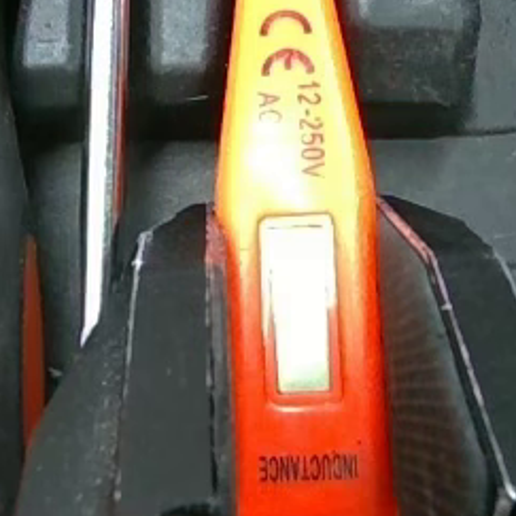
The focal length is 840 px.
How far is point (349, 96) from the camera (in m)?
0.097
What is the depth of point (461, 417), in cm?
6.3
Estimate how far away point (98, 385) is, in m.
0.066
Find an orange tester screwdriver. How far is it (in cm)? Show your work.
Pixel: (289, 105)
Edge pixels: (210, 214), (376, 204)
Apparent size = sqrt((376 - 210)^2 + (214 - 204)^2) = 166 px
Actual size: about 1.8 cm
Distance from the camera = focal length * actual size / apparent size = 840 * 1.8 / 166 = 9.1 cm
